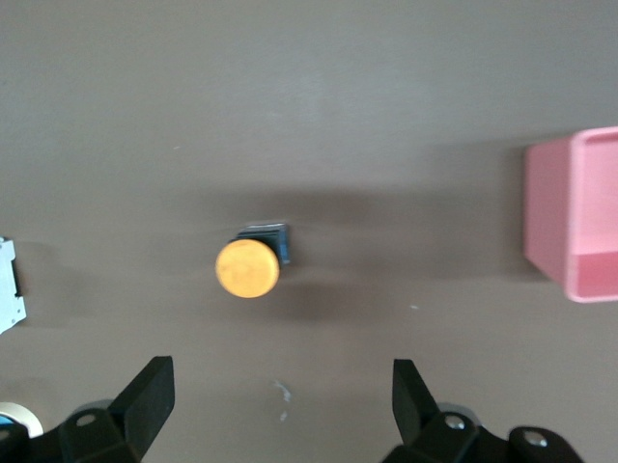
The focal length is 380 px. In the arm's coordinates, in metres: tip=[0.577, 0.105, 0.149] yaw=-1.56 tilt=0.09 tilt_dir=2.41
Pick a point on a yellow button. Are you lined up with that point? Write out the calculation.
Yellow button: at (247, 264)
Where the gripper would land: (307, 269)
Gap right in the picture ~ -0.033 m
Gap up in the picture ~ 0.025 m
Picture right, in the arm's axes = (cos(yaw), sin(yaw)) = (cos(-1.56), sin(-1.56)) = (0.011, -1.000)
Picture up, in the arm's axes = (-sin(yaw), cos(yaw)) = (1.000, 0.011)
Move = gap right * picture right + gap up * picture up = -0.033 * (0.011, -1.000) + 0.025 * (1.000, 0.011) = (0.025, 0.033) m
Goal = tip + move = (0.577, 0.105) + (0.025, 0.033) = (0.602, 0.138) m
Distance to move = sqrt(0.025**2 + 0.033**2) = 0.041 m
Lined up (within 0.02 m)? 0.041 >= 0.02, so no
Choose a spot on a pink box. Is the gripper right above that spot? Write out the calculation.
Pink box: at (572, 173)
Where the gripper would land: (307, 269)
Gap right in the picture ~ 0.167 m
Gap up in the picture ~ 0.082 m
Picture right, in the arm's axes = (cos(yaw), sin(yaw)) = (cos(-1.56), sin(-1.56)) = (0.011, -1.000)
Picture up, in the arm's axes = (-sin(yaw), cos(yaw)) = (1.000, 0.011)
Move = gap right * picture right + gap up * picture up = 0.167 * (0.011, -1.000) + 0.082 * (1.000, 0.011) = (0.084, -0.166) m
Goal = tip + move = (0.577, 0.105) + (0.084, -0.166) = (0.661, -0.061) m
Distance to move = sqrt(0.084**2 + (-0.166)**2) = 0.186 m
Lined up (within 0.02 m)? 0.186 >= 0.02, so no
